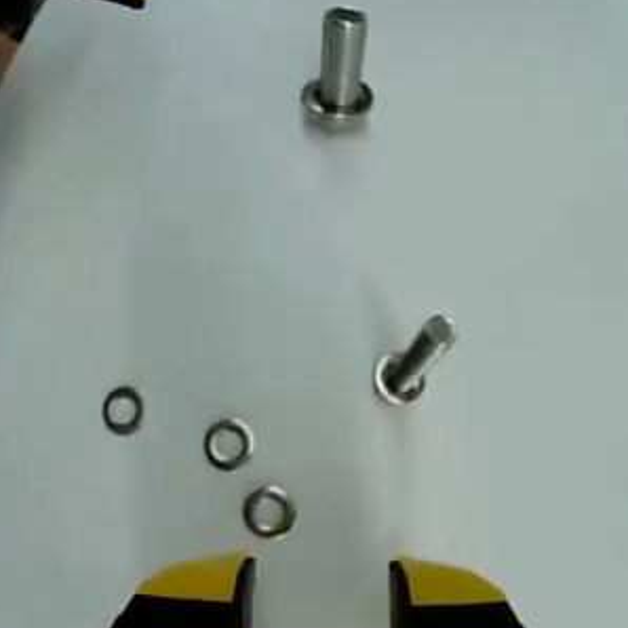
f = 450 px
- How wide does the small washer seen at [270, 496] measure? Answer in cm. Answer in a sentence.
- For the small washer seen at [270, 496], the width is 2.0 cm.
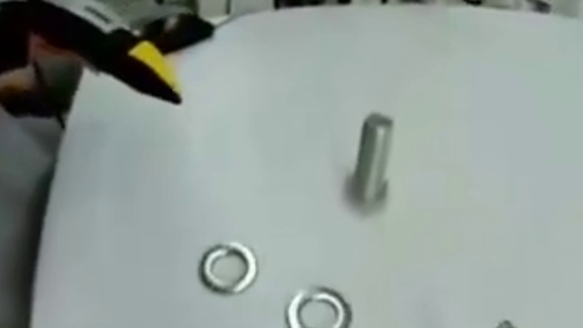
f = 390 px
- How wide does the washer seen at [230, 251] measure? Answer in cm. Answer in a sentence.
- For the washer seen at [230, 251], the width is 3.4 cm.
